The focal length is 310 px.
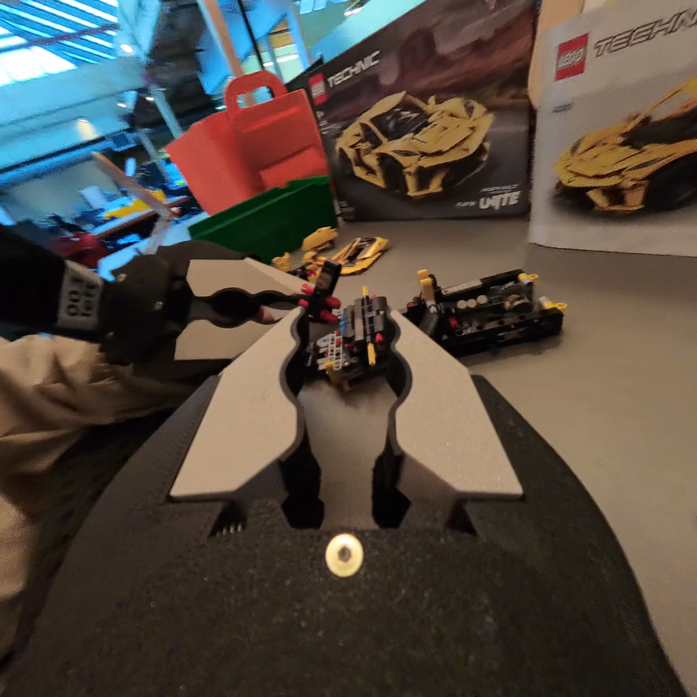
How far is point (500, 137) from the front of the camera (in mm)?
393

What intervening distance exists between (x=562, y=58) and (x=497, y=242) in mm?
176

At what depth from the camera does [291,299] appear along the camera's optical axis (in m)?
0.169

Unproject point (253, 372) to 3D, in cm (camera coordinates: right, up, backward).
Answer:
(-2.9, -0.7, -9.4)

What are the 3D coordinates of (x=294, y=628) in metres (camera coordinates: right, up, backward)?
(-0.007, -0.038, -0.043)

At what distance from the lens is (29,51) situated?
420.9 cm

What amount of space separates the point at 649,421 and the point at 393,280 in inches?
11.46

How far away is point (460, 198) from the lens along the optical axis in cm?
47.5

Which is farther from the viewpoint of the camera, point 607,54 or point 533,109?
point 533,109

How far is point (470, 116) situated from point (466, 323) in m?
0.321

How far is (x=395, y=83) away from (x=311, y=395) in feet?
1.546

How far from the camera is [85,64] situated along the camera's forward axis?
4620 millimetres

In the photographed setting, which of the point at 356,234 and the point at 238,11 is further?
the point at 238,11

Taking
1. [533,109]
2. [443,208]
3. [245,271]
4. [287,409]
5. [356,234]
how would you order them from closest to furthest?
[287,409] → [245,271] → [533,109] → [443,208] → [356,234]

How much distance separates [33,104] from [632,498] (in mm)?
7321

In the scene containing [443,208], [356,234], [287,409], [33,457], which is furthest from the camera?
[356,234]

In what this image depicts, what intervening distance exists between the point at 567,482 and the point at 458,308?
0.202 m

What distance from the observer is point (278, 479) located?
0.069m

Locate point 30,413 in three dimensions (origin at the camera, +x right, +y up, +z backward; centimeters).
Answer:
(-28.9, -5.9, -28.2)

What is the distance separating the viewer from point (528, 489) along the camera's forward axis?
63mm

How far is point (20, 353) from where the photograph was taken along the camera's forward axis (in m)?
0.289

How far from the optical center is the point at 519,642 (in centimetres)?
4.2
